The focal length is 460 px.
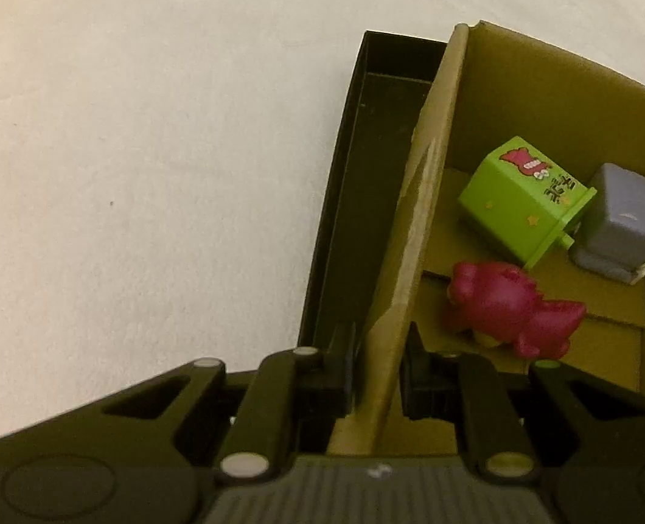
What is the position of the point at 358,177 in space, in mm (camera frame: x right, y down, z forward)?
(21, -49, 263)

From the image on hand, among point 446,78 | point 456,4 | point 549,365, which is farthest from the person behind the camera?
point 456,4

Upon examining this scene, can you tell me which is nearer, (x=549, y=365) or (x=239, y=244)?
(x=549, y=365)

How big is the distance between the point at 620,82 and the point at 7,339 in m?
0.365

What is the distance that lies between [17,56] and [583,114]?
0.446 m

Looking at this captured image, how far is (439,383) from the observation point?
0.095 meters

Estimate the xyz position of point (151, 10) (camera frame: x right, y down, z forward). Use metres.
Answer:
(-0.154, -0.210, 0.328)

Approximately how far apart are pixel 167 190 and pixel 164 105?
71 millimetres

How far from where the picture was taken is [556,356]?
0.623 feet

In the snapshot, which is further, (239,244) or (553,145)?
(239,244)

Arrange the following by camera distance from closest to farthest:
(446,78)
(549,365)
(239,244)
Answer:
(549,365) → (446,78) → (239,244)

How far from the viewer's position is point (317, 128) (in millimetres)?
279

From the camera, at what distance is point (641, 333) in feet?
0.704

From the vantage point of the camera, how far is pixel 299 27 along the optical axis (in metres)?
0.316

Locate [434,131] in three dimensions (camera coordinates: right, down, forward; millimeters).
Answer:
(38, -45, 150)

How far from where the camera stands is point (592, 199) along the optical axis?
18.8 centimetres

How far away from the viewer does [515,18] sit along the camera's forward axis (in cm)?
33.0

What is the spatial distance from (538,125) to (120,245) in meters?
0.240

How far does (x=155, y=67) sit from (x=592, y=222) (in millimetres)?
309

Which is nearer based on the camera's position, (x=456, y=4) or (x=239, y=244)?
(x=239, y=244)

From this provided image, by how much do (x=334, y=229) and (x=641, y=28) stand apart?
38.9 centimetres

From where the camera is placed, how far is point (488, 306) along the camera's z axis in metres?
0.187

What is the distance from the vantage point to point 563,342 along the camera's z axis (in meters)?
0.186
